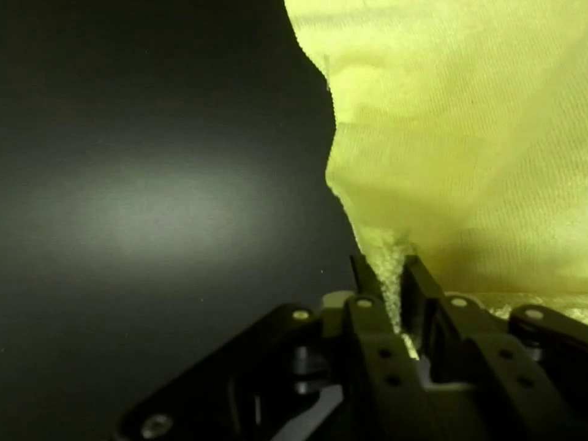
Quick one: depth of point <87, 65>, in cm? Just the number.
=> 26.4
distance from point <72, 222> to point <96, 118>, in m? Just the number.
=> 0.071
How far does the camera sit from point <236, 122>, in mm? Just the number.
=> 269
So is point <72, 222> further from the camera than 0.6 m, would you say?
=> no
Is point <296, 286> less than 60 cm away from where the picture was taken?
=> yes
